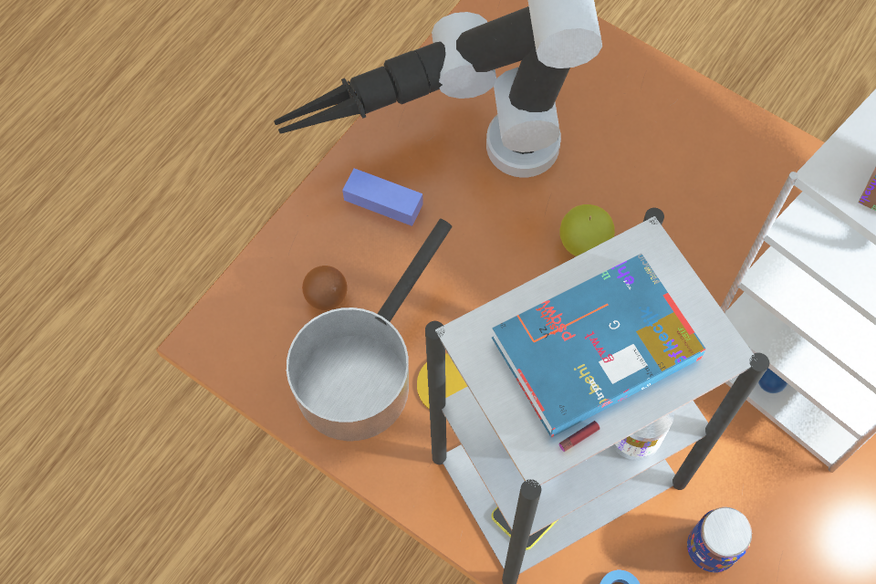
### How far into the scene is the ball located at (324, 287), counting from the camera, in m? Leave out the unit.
1.72

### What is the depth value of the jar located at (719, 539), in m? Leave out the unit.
1.53

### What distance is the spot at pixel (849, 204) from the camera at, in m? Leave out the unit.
1.23

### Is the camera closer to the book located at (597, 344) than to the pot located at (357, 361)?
yep

